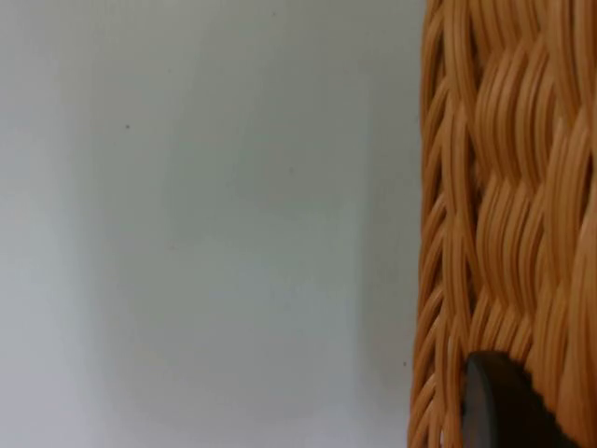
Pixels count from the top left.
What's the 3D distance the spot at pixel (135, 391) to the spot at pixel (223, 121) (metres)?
About 0.119 metres apart.
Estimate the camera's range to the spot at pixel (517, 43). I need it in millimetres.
The depth is 126 millimetres.
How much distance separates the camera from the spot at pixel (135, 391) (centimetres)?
Around 24.4 centimetres.
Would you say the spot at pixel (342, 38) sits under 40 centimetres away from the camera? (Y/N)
Y
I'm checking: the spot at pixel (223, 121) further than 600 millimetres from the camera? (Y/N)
N
